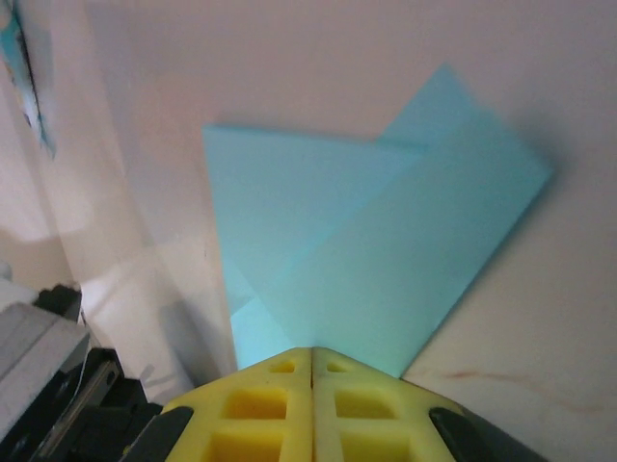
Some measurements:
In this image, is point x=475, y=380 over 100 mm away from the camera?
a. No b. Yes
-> a.
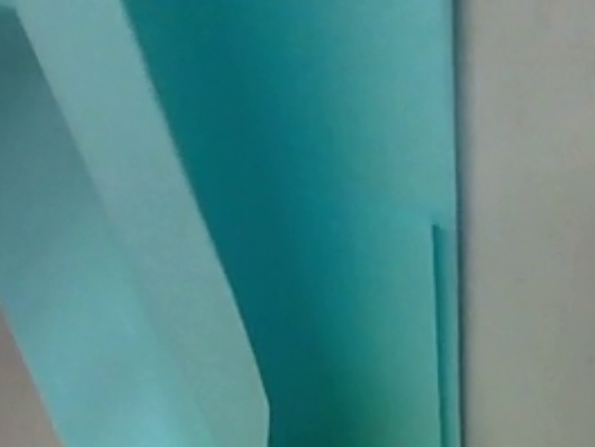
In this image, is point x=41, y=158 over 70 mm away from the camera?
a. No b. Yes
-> b.
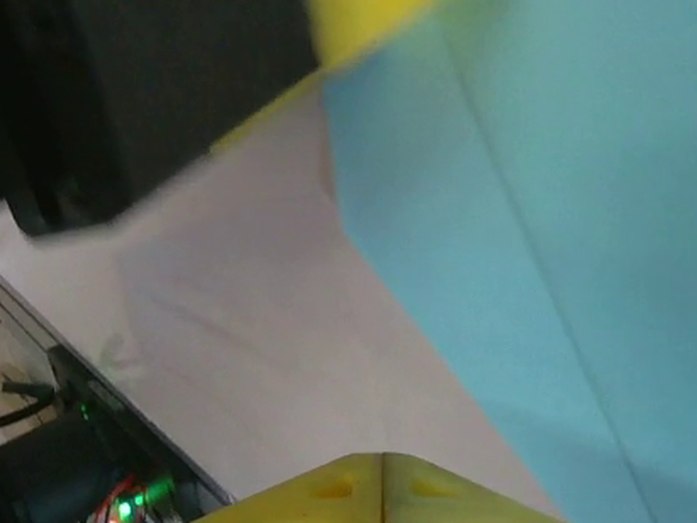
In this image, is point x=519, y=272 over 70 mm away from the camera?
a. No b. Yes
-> b.
